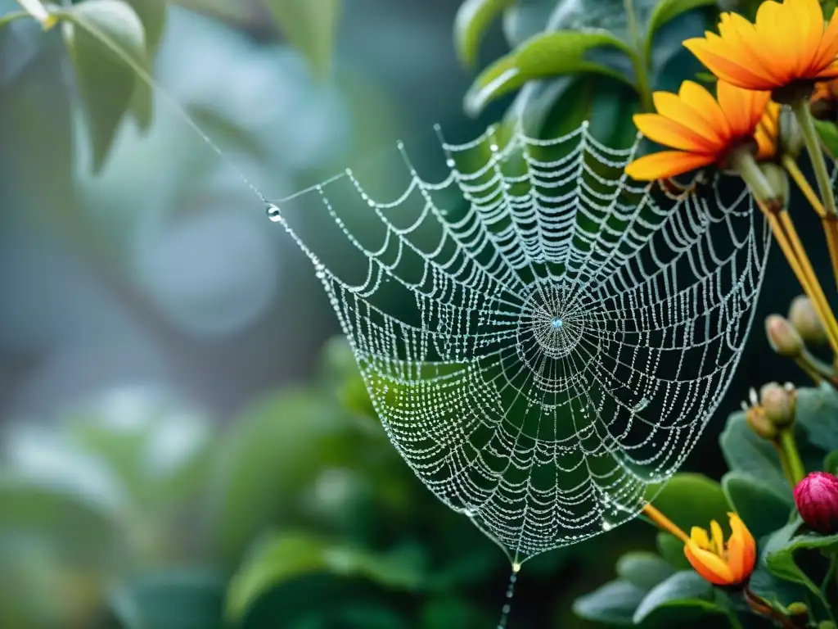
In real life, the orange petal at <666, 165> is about 3.6 cm long.
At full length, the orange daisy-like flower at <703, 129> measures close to 6.5 cm.
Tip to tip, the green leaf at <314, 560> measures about 9.6 cm.
